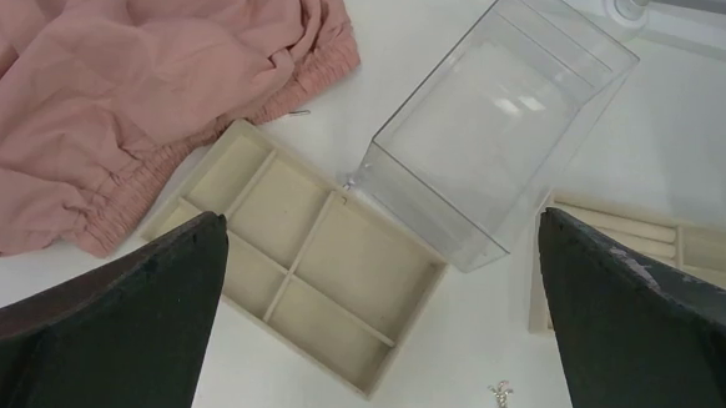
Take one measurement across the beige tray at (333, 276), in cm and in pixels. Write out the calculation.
Physical span ≈ 23.0 cm
Edge pixels: (187, 178), (408, 329)
Span in the image = √((408 - 187)² + (329 - 178)²) = 268 px
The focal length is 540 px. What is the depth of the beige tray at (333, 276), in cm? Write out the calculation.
Depth = focal length · physical span / span in the image = 540 · 23.0 / 268 = 46.3 cm
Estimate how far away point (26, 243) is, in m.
0.403
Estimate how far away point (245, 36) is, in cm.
45.0
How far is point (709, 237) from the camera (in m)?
0.557
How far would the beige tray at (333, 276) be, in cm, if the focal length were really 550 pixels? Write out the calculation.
Depth = focal length · physical span / span in the image = 550 · 23.0 / 268 = 47.2 cm
